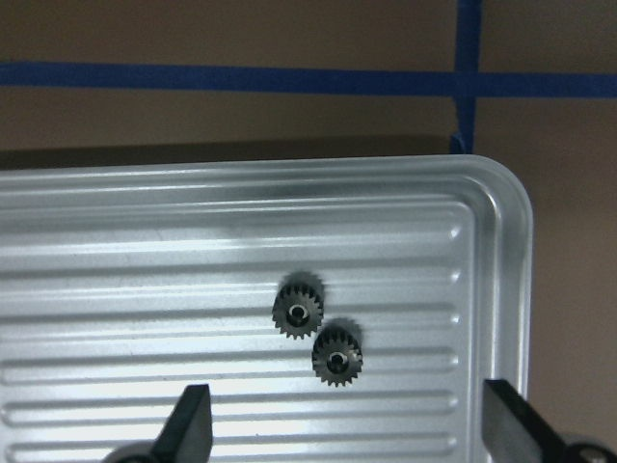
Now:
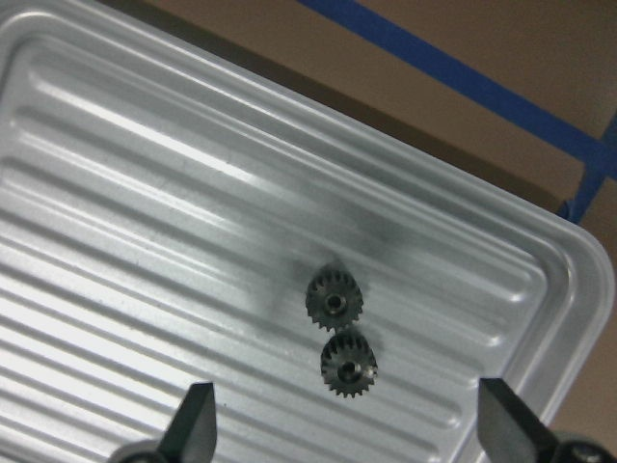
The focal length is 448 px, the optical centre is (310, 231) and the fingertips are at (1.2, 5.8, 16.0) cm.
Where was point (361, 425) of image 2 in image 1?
[376, 401]
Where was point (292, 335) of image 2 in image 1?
[282, 353]
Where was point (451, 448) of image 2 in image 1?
[463, 385]
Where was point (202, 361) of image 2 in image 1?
[221, 407]
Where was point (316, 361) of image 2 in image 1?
[311, 366]
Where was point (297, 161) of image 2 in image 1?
[214, 213]
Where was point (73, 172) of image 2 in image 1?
[48, 305]
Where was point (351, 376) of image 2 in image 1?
[341, 366]
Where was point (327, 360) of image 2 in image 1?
[314, 362]
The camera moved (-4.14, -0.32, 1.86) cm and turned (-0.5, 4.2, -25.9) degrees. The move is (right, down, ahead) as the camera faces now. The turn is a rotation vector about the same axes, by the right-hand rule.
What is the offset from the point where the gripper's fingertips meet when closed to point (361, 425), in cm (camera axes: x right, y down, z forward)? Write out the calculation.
Match in image 1: (376, 401)
Lens distortion: small
Without the rotation = (376, 401) rotated by (0.5, -4.2, 25.9) degrees = (264, 401)
Shift in x = 264 - 361 = -97 px
Pixels from centre = 264 - 310 = -46 px
Depth = (focal length * move right - pixels from centre * move ahead) / shift = (448 * (-4.14) - (-46) * 1.86) / (-97) = (-1854.72 - (-85.56)) / (-97) = -1769.16 / (-97) = 18.2 cm
Right of the camera = (x - centre x) * depth / focal length = (361 - 310) * 18.2 / 448 = 2.1 cm
Down from the camera = (y - centre y) * depth / focal length = (425 - 231) * 18.2 / 448 = 7.9 cm
Offset = (right, down, depth) - fingertips = (2.1, 7.9, 18.2) - (1.2, 5.8, 16.0) = (0.9, 2.1, 2.2) cm
If I closed now, would that point be between the fingertips? no
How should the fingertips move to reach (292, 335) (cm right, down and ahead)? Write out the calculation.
Match in image 1: (282, 353)
Lens distortion: small
Without the rotation = (282, 353) rotated by (0.5, -4.2, 25.9) degrees = (200, 318)
Shift in x = 200 - 292 = -92 px
Pixels from centre = 200 - 310 = -110 px
Depth = (focal length * move right - pixels from centre * move ahead) / shift = (448 * (-4.14) - (-110) * 1.86) / (-92) = (-1854.72 - (-204.6)) / (-92) = -1650.12 / (-92) = 17.9 cm
Right of the camera = (x - centre x) * depth / focal length = (292 - 310) * 17.9 / 448 = -0.7 cm
Down from the camera = (y - centre y) * depth / focal length = (335 - 231) * 17.9 / 448 = 4.2 cm
Offset = (right, down, depth) - fingertips = (-0.7, 4.2, 17.9) - (1.2, 5.8, 16.0) = (-1.9, -1.6, 1.9) cm
If I closed now, would that point be between the fingertips? no
